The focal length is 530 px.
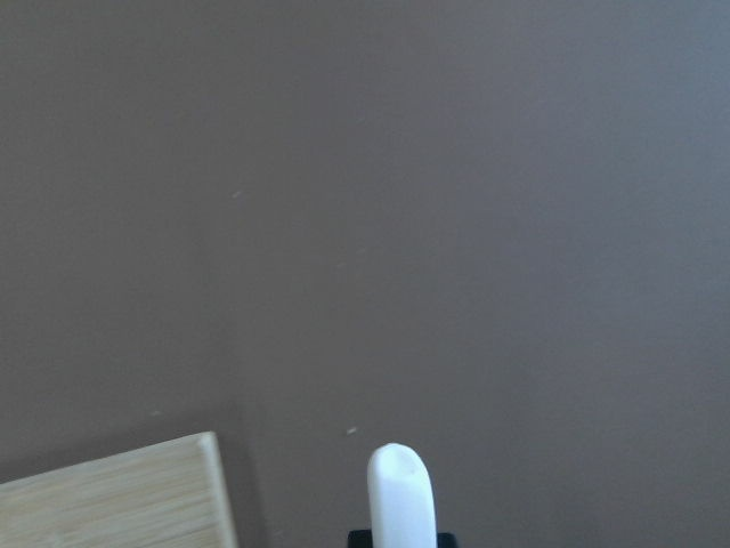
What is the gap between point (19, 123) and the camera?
22.0 centimetres

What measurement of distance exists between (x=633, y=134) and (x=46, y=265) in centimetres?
26.2

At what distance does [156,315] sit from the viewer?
220mm

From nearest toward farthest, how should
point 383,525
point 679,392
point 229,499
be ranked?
point 383,525
point 229,499
point 679,392

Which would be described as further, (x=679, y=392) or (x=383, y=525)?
(x=679, y=392)

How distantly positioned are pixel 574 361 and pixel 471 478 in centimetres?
6.8

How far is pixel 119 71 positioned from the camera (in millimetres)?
224

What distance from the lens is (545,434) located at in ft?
0.756

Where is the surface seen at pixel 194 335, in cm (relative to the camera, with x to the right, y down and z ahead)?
(-7.1, 2.4, 22.1)

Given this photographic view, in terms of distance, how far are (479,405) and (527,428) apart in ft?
0.077

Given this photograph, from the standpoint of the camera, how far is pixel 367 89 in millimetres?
233

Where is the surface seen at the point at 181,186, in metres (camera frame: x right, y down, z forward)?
(-0.078, -0.038, 0.224)

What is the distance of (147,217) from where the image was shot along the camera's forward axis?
8.75 inches

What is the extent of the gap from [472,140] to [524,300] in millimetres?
74

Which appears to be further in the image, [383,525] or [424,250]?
[424,250]

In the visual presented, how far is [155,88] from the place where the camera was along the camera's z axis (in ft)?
0.739

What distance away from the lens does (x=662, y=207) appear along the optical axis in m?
0.241

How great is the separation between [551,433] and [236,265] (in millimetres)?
154

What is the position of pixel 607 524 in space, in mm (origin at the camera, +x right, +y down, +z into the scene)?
(105, 107, 230)

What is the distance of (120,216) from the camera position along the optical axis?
221 millimetres

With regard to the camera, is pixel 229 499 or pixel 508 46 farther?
pixel 508 46

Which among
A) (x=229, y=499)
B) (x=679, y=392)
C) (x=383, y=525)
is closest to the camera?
(x=383, y=525)

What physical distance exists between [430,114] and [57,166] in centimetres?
16.0
